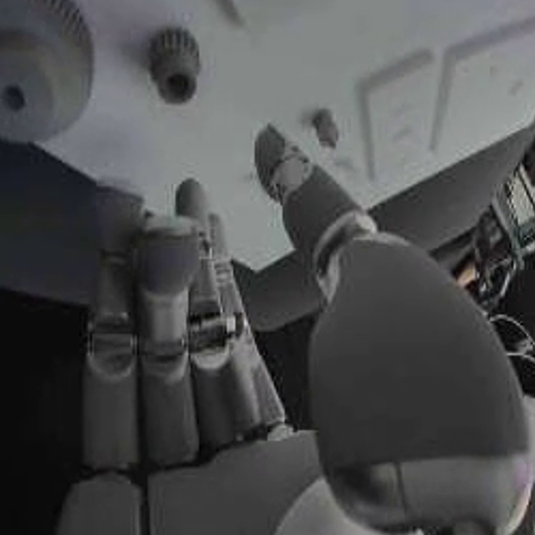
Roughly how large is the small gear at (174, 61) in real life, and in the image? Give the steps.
Physical span ≈ 2.6 cm
Opposite edges: (174, 28), (174, 103)
Span in the image = 103 - 28 = 75 px
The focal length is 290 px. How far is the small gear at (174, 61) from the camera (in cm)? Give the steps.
Distance = focal length · physical span / span in the image = 290 · 2.6 / 75 = 10.1 cm
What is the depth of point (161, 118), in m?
0.133
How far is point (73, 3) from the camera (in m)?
0.068
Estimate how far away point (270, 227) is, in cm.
27.7
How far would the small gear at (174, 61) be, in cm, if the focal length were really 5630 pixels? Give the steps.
Distance = focal length · physical span / span in the image = 5630 · 2.6 / 75 = 195.2 cm
